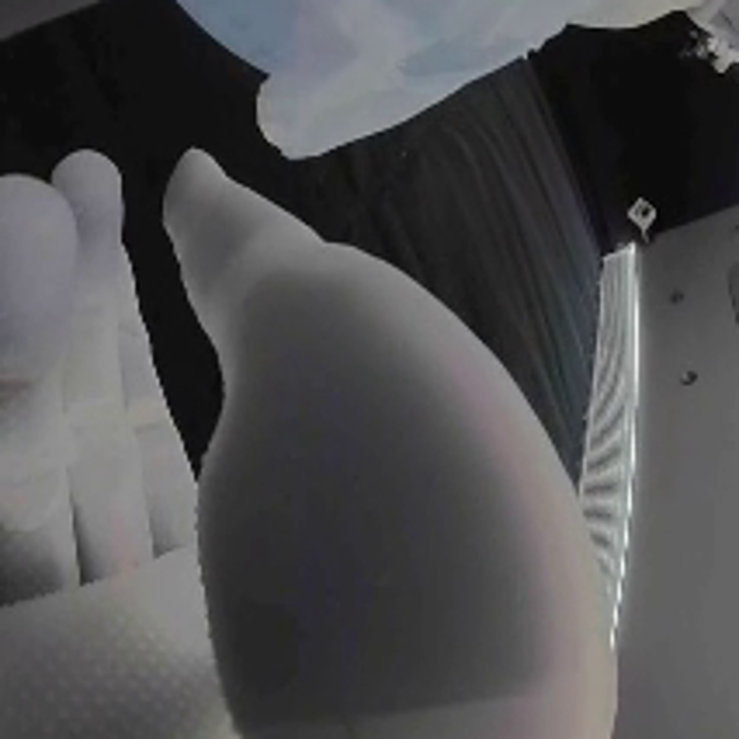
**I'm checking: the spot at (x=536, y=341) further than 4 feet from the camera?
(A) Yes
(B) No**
(A)

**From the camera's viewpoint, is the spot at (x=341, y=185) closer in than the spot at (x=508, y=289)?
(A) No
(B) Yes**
(B)

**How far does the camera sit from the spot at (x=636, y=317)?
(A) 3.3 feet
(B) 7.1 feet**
(B)

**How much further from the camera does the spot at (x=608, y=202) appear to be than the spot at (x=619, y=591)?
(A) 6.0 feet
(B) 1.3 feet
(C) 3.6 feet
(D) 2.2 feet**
(C)

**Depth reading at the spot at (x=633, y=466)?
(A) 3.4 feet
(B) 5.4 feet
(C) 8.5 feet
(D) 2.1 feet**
(B)

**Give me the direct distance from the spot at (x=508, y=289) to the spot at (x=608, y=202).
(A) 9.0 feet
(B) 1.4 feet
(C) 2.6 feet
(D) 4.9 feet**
(D)

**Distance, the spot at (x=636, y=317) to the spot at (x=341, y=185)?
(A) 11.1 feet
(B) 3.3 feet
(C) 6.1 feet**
(C)

